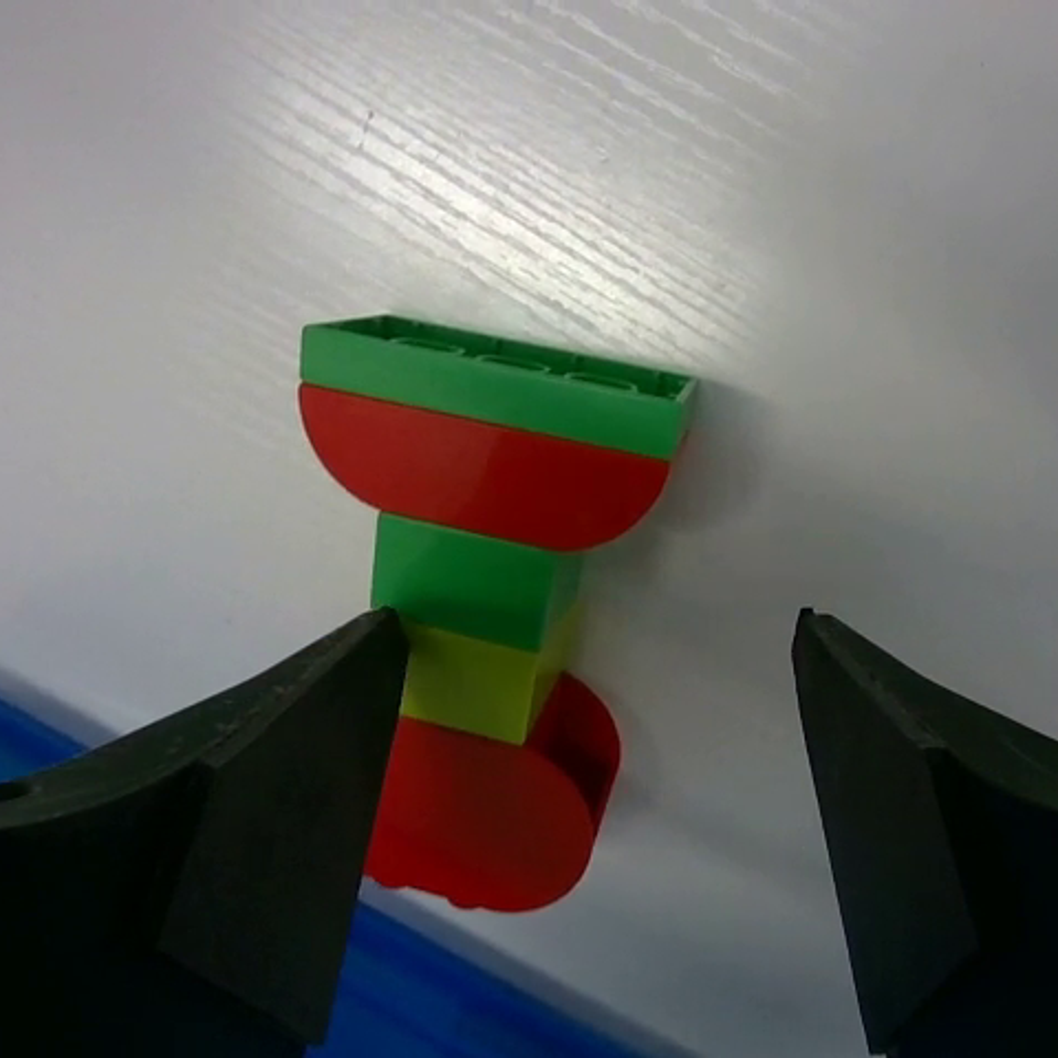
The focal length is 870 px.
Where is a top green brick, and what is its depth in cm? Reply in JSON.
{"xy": [600, 402], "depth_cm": 13.5}
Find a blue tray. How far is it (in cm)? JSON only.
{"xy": [415, 1001], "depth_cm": 19.6}
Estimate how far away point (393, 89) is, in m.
0.154
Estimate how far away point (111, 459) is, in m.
0.186
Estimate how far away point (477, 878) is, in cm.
16.5
